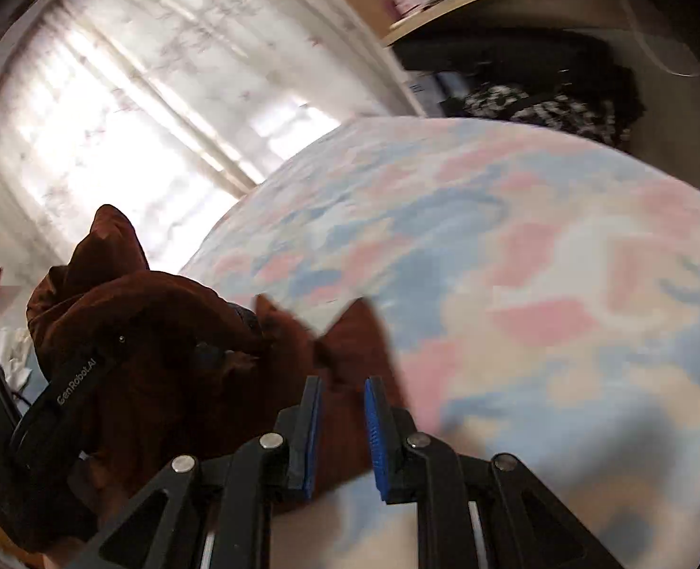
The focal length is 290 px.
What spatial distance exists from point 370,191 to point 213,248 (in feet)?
2.375

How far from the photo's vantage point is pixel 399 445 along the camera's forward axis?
7.1 centimetres

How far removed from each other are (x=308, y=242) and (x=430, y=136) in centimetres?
29.7

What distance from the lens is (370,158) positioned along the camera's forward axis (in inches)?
22.86

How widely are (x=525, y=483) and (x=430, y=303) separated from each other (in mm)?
199

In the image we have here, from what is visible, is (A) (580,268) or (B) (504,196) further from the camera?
(B) (504,196)

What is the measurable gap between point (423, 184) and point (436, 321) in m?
0.229

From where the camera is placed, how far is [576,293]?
0.155m

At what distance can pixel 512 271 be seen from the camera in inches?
8.11

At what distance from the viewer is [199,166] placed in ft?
3.746

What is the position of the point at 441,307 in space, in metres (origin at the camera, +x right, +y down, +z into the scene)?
(0.076, 0.018, 0.234)

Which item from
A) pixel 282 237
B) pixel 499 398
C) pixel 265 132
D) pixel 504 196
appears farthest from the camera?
pixel 265 132

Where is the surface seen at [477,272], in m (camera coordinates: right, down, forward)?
(0.108, -0.012, 0.231)

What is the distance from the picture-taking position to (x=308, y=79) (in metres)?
0.985

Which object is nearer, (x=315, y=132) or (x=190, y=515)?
(x=190, y=515)

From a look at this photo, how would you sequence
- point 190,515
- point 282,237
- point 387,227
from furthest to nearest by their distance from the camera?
point 282,237, point 387,227, point 190,515

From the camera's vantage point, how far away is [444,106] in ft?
3.061

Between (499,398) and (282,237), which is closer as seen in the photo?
(499,398)

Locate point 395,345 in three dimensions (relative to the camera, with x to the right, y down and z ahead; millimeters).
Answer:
(38, 50, 237)

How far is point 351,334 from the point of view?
0.262 m

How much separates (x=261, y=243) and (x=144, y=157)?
97.9 cm

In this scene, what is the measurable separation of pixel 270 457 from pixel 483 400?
0.143m

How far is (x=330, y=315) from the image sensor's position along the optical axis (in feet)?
1.037
